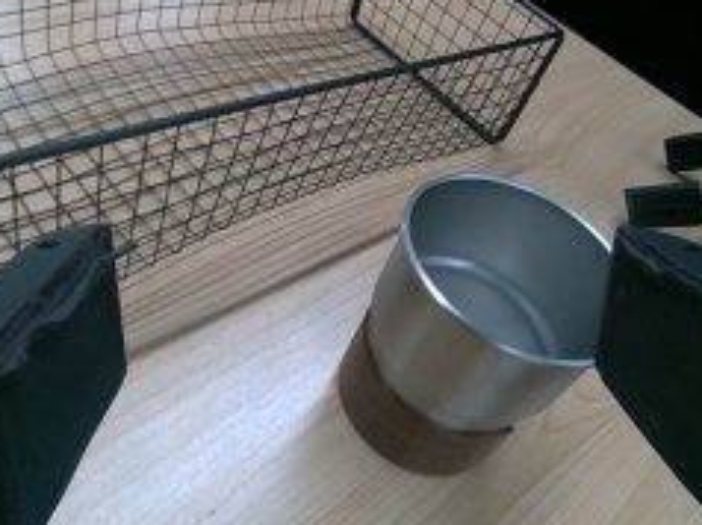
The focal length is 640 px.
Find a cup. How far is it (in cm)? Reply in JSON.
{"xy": [470, 349], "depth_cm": 17.8}
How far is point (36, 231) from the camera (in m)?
0.260
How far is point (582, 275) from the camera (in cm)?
22.7
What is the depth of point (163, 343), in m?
0.243
